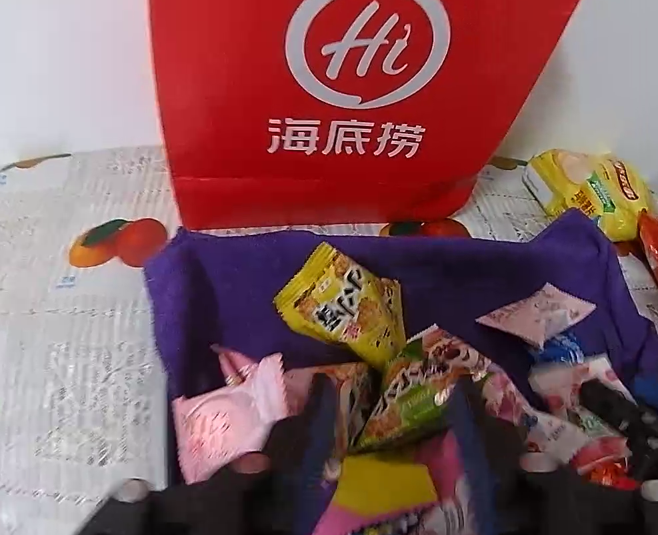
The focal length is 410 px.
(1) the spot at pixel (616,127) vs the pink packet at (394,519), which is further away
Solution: The spot at pixel (616,127).
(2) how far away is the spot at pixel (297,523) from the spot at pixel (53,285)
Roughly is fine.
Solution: 11 inches.
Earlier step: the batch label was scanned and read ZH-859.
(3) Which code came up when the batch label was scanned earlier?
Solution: ZH-859
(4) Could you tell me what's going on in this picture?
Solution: A dark gripper is reaching over colourful snack packets on purple fabric, with a red "Hi" bag standing behind them on a fruit-patterned tablecloth.
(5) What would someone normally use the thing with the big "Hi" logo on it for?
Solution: It looks like a paper carrier bag, which is normally used for carrying purchases or takeaway food.
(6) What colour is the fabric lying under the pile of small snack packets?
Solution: Dark purple
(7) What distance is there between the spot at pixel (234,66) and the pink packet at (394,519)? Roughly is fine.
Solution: 9 inches.
